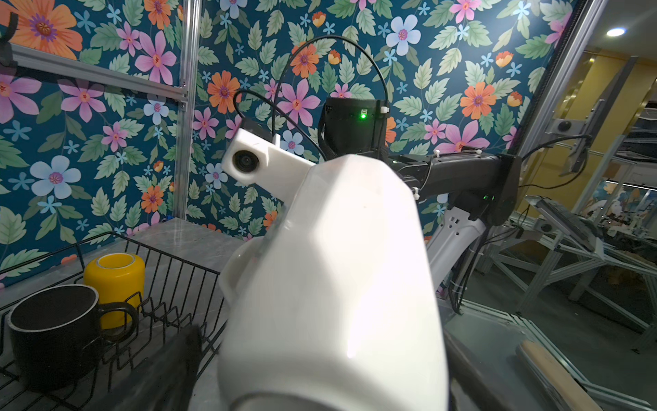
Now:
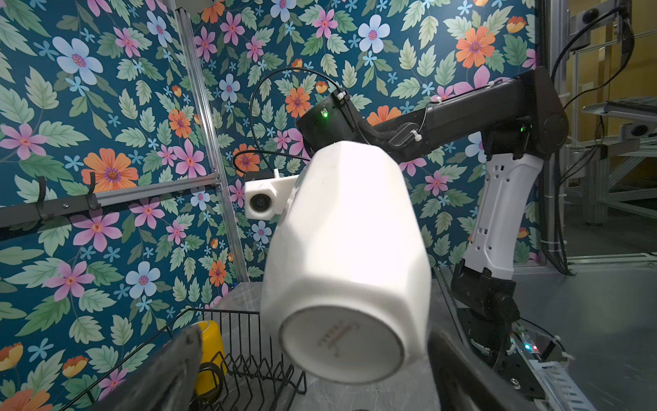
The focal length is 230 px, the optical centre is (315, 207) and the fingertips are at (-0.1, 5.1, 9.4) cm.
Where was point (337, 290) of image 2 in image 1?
[373, 401]
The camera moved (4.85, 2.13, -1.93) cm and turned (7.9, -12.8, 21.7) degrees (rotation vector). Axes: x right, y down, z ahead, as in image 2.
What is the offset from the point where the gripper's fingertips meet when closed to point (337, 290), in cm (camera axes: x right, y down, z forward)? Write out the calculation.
In image 1: (373, 401)
Lens distortion: small
Corrected for the turn = (373, 401) rotated by (-7.9, 12.8, -21.7) degrees = (543, 437)
Parallax in x = 543 - 337 = 206 px
Pixels from centre = 543 - 315 = 228 px
Depth = (focal length · move right - pixels from centre · move ahead) / parallax = (230 · 4.85 - 228 · (-1.93)) / 206 = (1115.5 - (-440.04)) / 206 = 1555.54 / 206 = 7.6 cm
Right of the camera ≈ 0.7 cm
Down from the camera ≈ 2.5 cm
Offset = (right, down, depth) - fingertips = (0.7, 2.5, 7.6) - (-0.1, 5.1, 9.4) = (0.8, -2.6, -1.8) cm
Between the fingers? no
